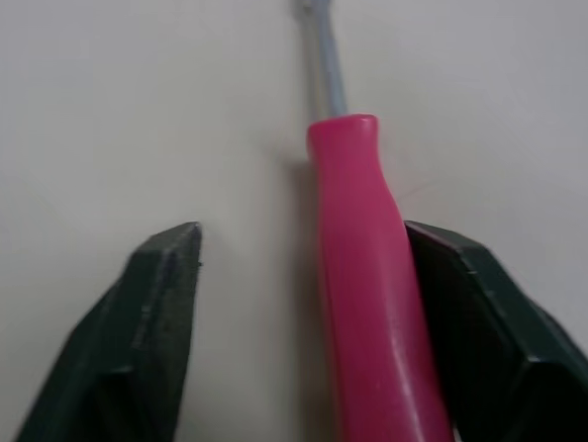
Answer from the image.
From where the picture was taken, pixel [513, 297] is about 6 centimetres away.
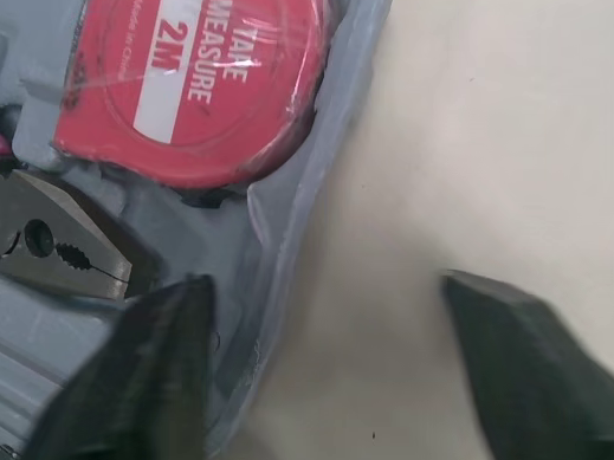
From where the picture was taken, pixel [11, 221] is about 11 centimetres away.
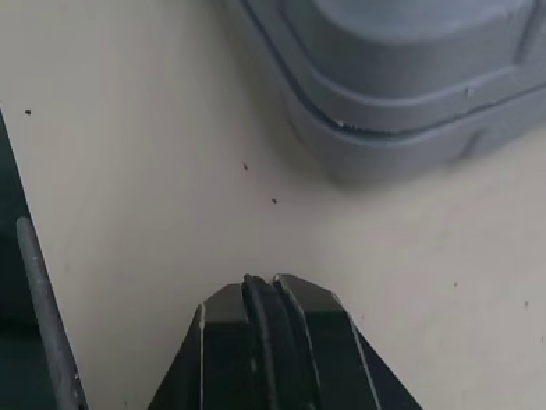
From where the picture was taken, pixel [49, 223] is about 11 centimetres away.
